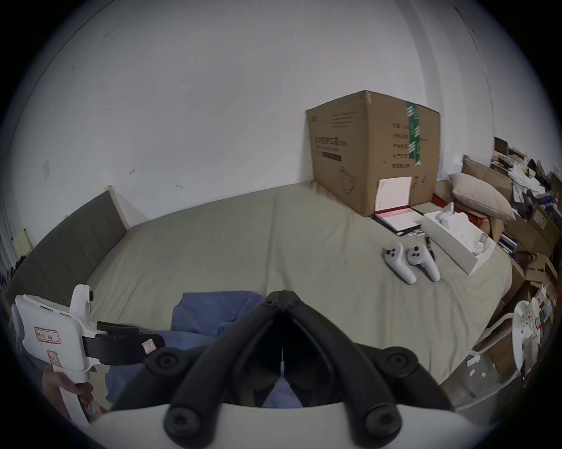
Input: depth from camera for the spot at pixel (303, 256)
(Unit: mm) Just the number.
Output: 483
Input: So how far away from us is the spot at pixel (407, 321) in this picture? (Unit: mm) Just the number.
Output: 245
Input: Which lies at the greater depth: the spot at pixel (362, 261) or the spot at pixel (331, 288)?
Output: spot at pixel (362, 261)
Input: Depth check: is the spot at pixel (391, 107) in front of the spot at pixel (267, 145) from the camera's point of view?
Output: Yes.
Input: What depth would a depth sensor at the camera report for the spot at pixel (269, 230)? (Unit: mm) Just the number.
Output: 633
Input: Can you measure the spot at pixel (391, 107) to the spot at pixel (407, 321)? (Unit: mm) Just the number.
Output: 677
